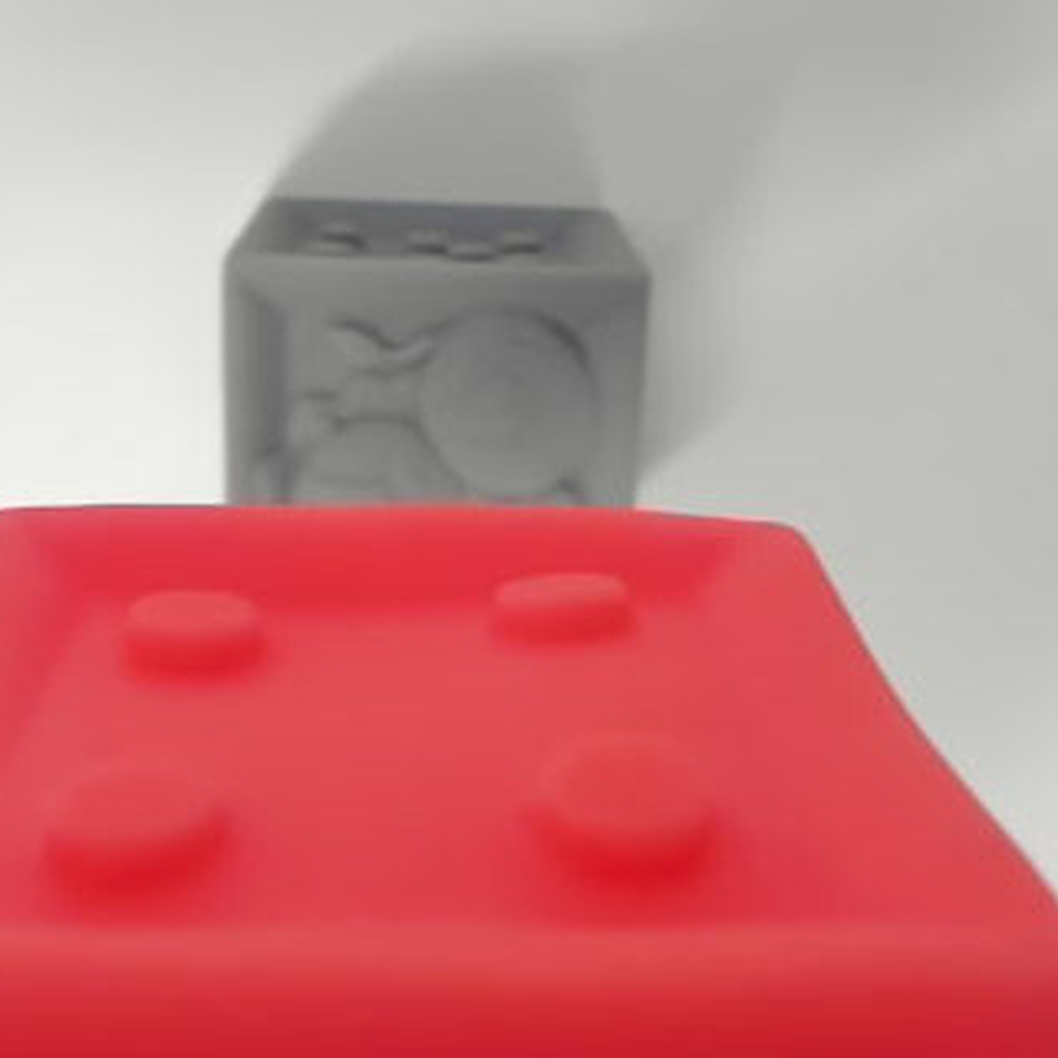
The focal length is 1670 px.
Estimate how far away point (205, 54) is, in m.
0.248
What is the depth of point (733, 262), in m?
0.257
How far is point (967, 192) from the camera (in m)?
0.254
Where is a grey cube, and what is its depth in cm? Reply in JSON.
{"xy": [416, 351], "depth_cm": 21.2}
